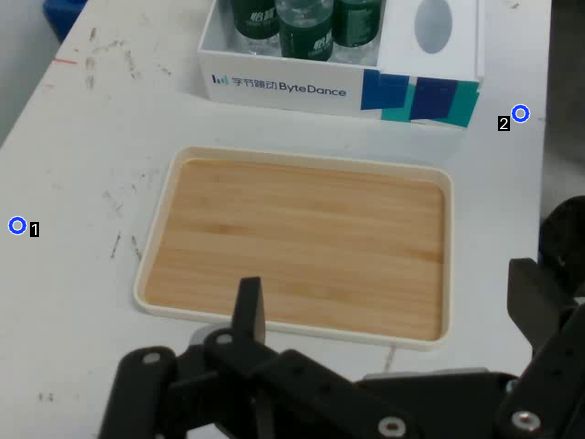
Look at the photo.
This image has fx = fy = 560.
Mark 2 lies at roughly 25.0 in from the camera.
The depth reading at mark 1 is 23.4 in.
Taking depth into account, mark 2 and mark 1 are 22.2 in apart.
